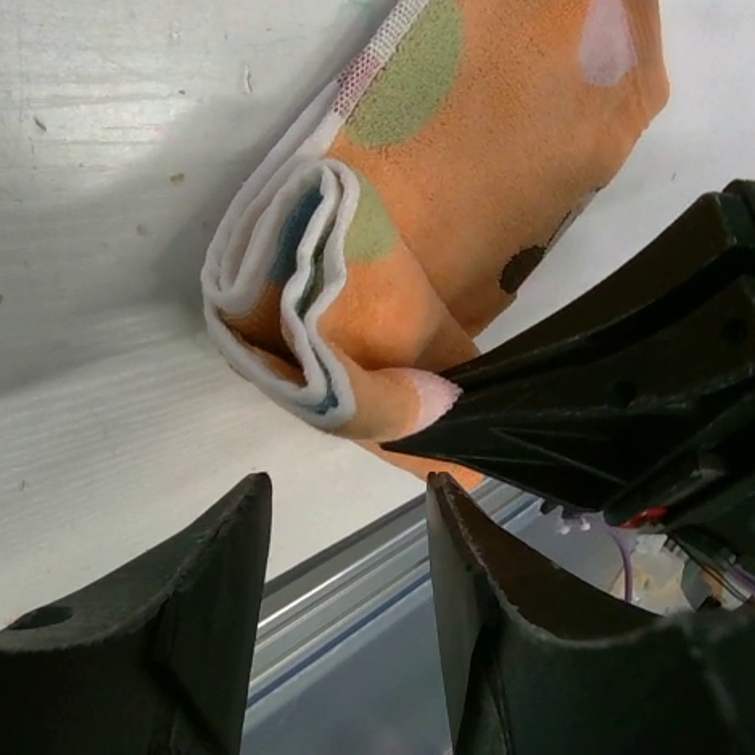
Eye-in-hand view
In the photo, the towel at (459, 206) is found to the right of the gripper.
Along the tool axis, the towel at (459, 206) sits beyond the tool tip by 4.1 inches.
